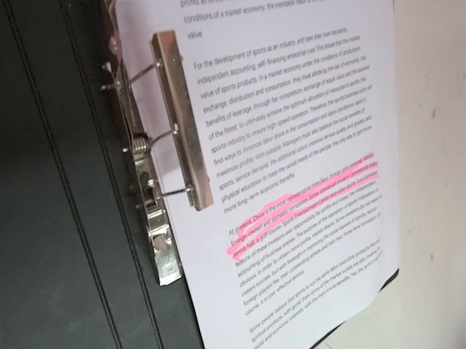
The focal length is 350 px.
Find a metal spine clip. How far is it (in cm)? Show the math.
Location: (149, 194)
Opposite edges: (120, 119), (190, 103)
Size in pixels = √((190 − 120)² + (119 − 103)²) = 72 px
Actual size ≈ 3.1 cm
Distance = focal length × actual size ÷ size in pixels = 350 × 3.1 ÷ 72 = 15.1 cm
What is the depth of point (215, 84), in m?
0.179
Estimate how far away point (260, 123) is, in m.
0.200
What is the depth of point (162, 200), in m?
0.171
